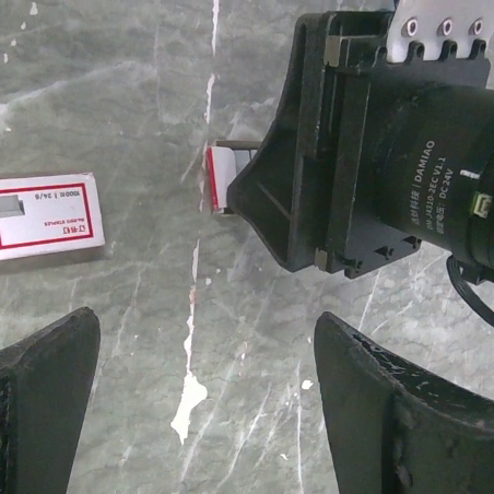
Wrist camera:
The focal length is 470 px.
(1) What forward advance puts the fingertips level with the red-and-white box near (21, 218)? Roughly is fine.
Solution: 7 cm.
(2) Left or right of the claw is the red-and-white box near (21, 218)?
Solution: Left.
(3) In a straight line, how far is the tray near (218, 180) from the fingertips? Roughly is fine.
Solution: 13 cm.
